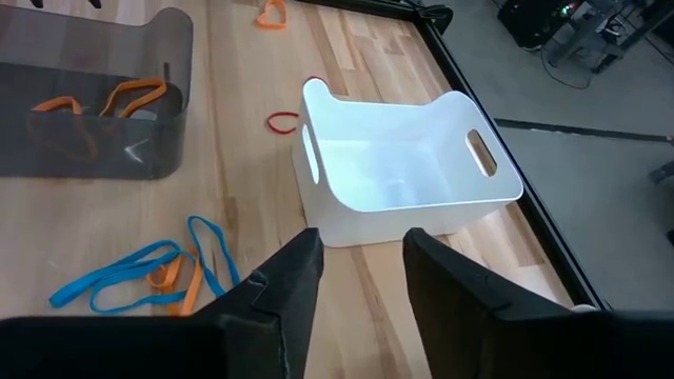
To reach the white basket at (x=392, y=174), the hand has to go right.
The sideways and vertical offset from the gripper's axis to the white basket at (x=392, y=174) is 5.0 cm to the right and 6.4 cm down.
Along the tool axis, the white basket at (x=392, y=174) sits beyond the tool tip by 26.7 cm.
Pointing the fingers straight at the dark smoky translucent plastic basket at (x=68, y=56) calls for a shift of 26.1 cm to the left and 5.9 cm up.
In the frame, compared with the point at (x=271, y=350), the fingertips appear higher.
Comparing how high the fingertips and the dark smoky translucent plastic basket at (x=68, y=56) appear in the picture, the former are lower.
